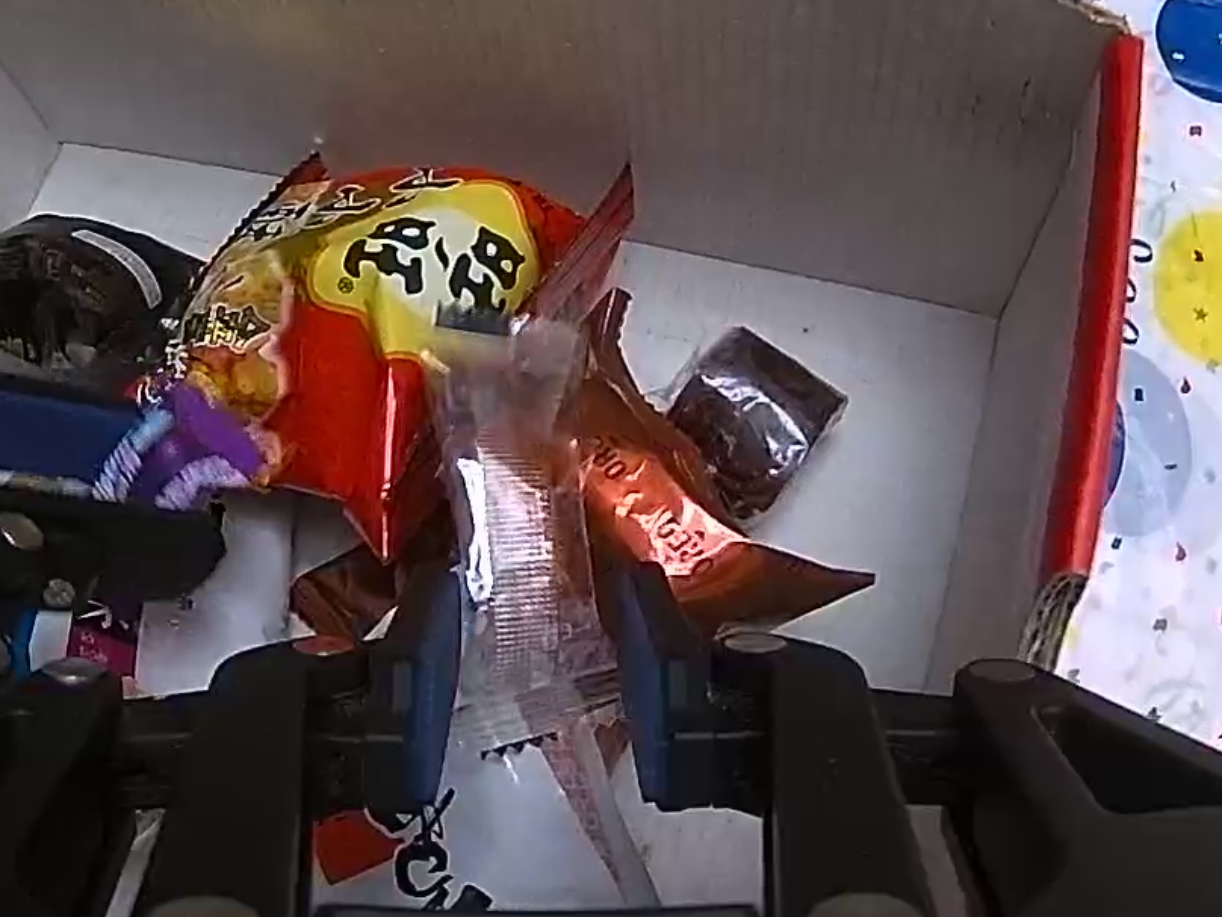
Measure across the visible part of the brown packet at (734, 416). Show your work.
True span ≈ 3.1 cm
Opposite edges: (682, 378), (802, 465)
Span in the image = √((802 − 682)² + (465 − 378)²) = 148 px
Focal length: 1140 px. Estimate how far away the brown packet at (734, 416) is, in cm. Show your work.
Depth = focal length × true span ÷ span in the image = 1140 × 3.1 ÷ 148 = 23.9 cm
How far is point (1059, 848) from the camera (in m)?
0.061
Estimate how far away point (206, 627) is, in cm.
22.9
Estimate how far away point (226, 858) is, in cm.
6.2
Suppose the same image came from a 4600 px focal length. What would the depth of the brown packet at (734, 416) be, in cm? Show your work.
Depth = focal length × true span ÷ span in the image = 4600 × 3.1 ÷ 148 = 96.4 cm
